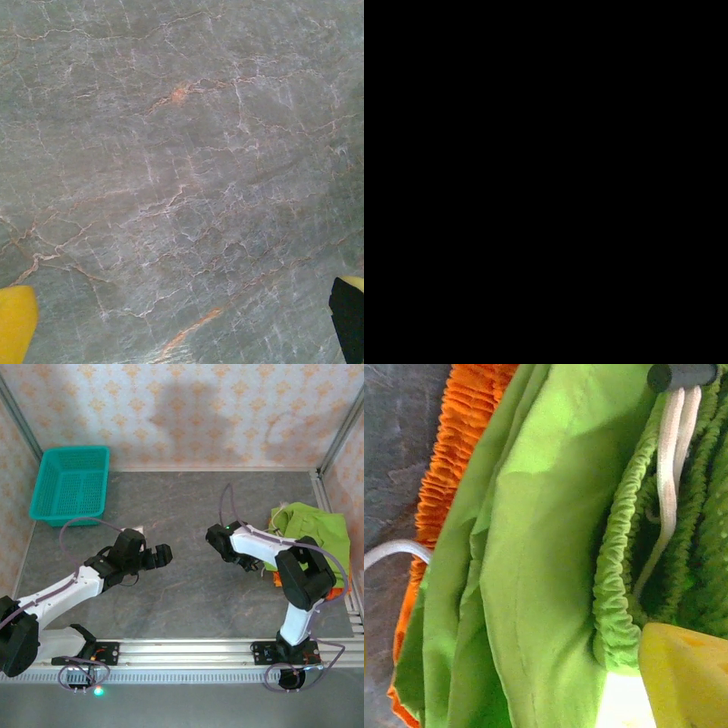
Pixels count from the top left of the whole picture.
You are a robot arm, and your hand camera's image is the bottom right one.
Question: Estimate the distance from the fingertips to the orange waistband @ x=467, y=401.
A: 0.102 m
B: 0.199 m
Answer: A

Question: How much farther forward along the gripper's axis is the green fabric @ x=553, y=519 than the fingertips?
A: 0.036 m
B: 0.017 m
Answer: A

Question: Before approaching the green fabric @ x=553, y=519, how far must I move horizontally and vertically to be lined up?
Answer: 0.017 m to the right, 0.017 m up

